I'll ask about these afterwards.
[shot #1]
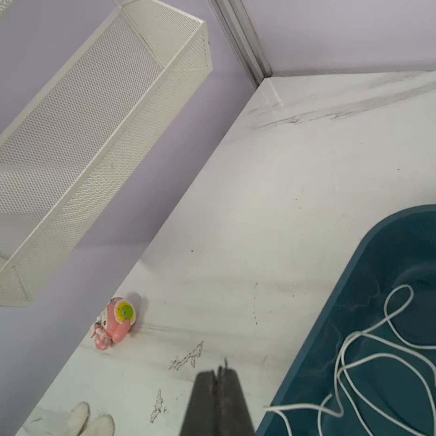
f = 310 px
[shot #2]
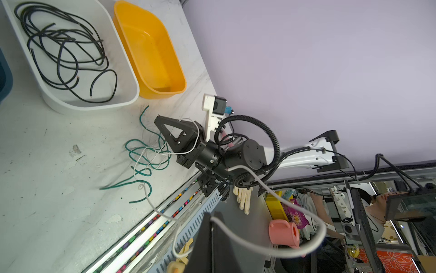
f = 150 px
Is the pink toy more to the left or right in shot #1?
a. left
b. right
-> a
